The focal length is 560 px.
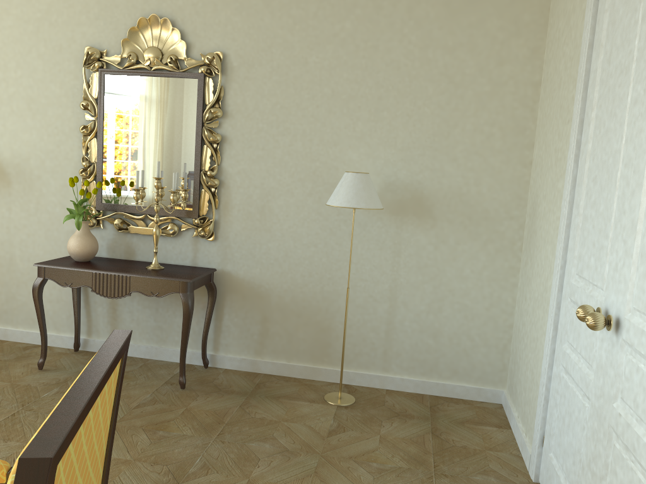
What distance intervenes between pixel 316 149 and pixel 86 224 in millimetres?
1741

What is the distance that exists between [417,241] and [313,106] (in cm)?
120

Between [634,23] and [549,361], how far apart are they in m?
1.61

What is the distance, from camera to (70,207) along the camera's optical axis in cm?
434

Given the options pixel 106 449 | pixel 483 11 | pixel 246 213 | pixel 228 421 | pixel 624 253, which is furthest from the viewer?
pixel 246 213

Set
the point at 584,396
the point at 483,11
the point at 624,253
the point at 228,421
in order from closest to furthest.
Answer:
the point at 624,253
the point at 584,396
the point at 228,421
the point at 483,11

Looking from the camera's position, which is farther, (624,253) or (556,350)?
(556,350)

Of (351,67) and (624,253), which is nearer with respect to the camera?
(624,253)

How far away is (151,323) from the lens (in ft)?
14.2

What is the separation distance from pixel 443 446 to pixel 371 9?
9.39ft

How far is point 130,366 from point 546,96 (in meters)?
3.45

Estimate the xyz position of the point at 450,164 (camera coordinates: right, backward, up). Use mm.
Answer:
(874, -3848, 532)

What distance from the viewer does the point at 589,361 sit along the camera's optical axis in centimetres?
233

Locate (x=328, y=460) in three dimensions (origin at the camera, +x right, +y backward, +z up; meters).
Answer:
(0.03, -3.01, -1.18)

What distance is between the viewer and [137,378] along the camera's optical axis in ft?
13.0

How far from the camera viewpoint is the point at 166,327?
432 cm

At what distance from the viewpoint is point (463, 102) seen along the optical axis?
3.79 meters

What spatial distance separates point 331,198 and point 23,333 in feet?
9.26

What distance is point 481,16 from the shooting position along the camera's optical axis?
3.71m

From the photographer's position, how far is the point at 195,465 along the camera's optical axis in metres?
2.87

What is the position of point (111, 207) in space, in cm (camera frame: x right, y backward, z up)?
(-160, -422, 26)

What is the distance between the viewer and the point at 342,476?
2860 mm

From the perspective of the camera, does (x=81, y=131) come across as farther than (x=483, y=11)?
Yes
